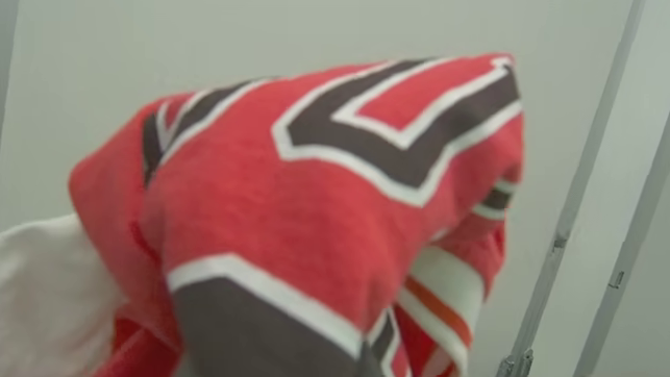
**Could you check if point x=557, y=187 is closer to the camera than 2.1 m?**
yes

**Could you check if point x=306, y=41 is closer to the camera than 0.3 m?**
no

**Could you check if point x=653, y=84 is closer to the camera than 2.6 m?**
yes

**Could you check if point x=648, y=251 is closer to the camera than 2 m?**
yes

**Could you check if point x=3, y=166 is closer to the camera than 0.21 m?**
no

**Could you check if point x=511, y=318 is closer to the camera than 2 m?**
yes

